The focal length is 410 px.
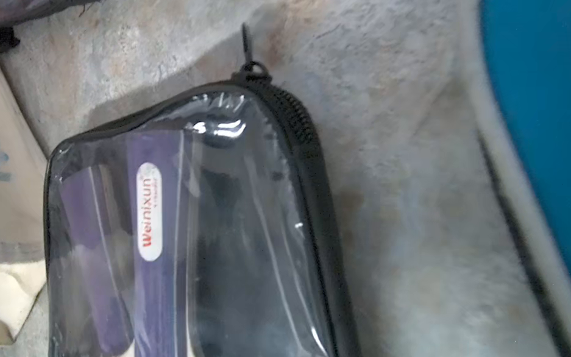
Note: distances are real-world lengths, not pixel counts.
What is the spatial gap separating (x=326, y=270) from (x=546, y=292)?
0.053 m

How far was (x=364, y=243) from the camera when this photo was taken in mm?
145

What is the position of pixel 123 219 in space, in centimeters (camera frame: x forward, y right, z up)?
(17.2, -7.3, -1.7)

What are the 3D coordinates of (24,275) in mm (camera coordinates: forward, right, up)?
(234, -169, -59)

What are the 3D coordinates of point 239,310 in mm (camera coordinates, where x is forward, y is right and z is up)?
(144, -17, -43)

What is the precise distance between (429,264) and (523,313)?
24 mm

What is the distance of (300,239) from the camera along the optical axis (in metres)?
0.131

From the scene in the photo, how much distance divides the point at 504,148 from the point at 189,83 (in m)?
0.119

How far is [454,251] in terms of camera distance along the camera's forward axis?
132 mm

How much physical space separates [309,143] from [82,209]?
0.413 feet

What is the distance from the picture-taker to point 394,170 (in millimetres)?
140

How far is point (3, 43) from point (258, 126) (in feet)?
0.876

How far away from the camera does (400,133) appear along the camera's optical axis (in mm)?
137

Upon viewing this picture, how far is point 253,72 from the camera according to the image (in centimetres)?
15.8

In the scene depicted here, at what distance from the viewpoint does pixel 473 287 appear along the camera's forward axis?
131mm

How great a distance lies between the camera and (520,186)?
123 millimetres

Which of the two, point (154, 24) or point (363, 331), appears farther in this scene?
point (154, 24)

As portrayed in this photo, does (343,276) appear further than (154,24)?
No

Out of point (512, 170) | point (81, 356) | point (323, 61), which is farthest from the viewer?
point (81, 356)

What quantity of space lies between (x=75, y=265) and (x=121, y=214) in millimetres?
51

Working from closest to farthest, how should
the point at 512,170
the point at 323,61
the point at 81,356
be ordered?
1. the point at 512,170
2. the point at 323,61
3. the point at 81,356

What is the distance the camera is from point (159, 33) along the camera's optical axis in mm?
191

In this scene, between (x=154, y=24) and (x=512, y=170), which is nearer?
(x=512, y=170)
